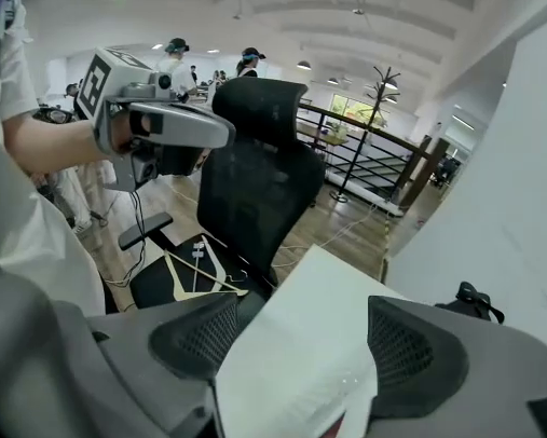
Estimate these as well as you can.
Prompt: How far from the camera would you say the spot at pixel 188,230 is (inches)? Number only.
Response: 58.3

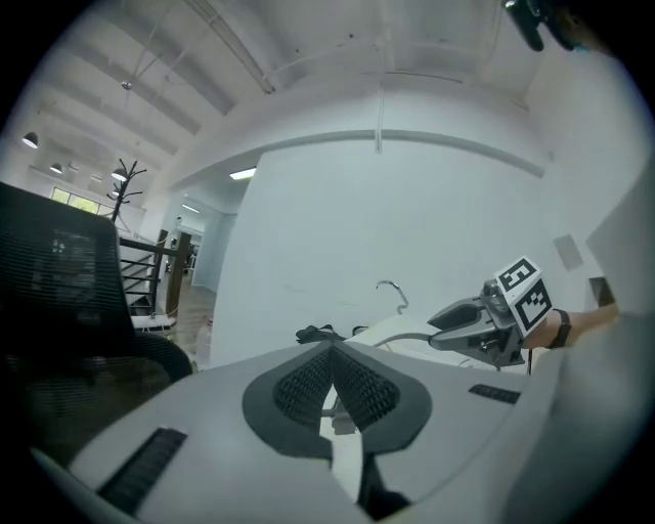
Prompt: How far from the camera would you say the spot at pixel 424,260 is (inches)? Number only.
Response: 27.7

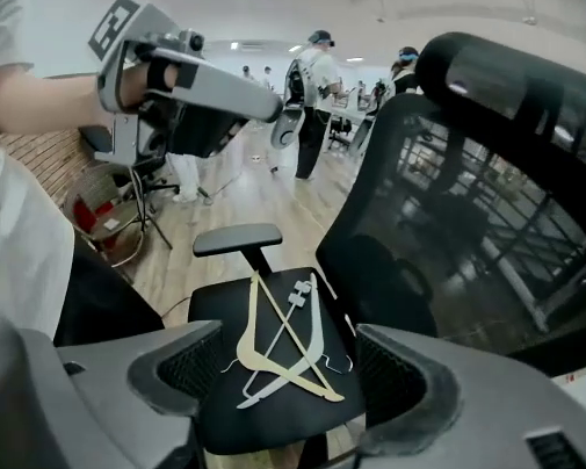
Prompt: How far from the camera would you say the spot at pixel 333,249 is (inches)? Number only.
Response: 18.5

